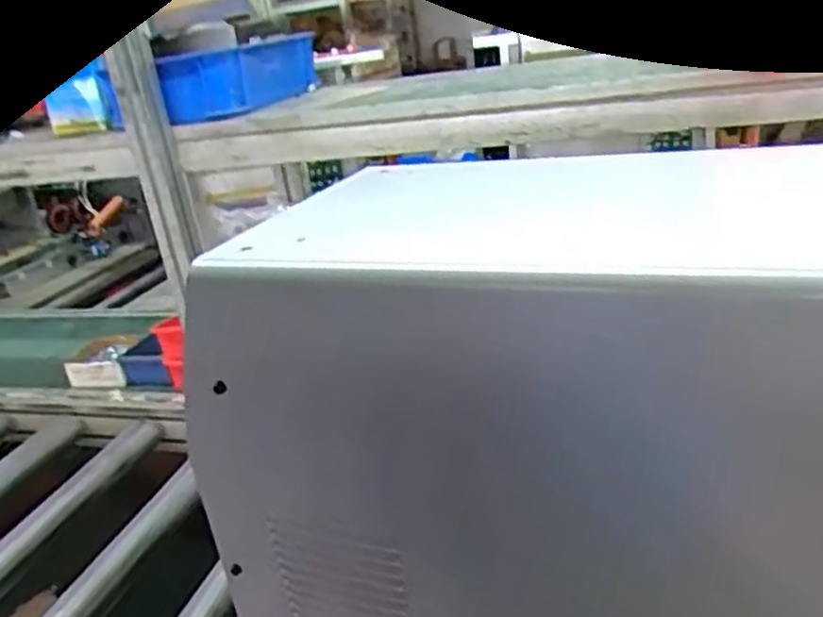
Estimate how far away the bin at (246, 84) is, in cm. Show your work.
Endpoints: (161, 93), (314, 66)
Actual span ≈ 22.1 cm
Apparent span = √((314 - 161)² + (93 - 66)²) = 155 px
Focal length ≈ 740 px
Distance from the camera = focal length · actual span / apparent span = 740 · 22.1 / 155 = 105.5 cm
